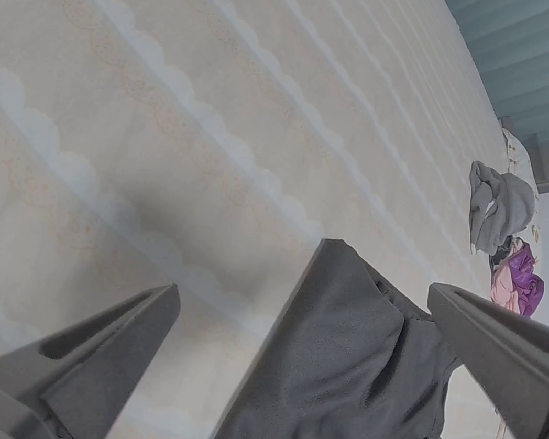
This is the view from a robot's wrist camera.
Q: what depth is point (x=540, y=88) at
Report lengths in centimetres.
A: approx. 95.2 centimetres
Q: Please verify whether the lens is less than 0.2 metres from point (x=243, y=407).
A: yes
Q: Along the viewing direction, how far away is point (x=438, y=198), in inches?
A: approx. 14.4 inches
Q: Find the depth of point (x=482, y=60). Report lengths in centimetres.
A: approx. 104.3 centimetres
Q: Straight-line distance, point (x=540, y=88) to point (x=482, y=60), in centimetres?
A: approx. 39.6 centimetres
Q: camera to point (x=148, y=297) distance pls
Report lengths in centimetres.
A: approx. 8.9 centimetres
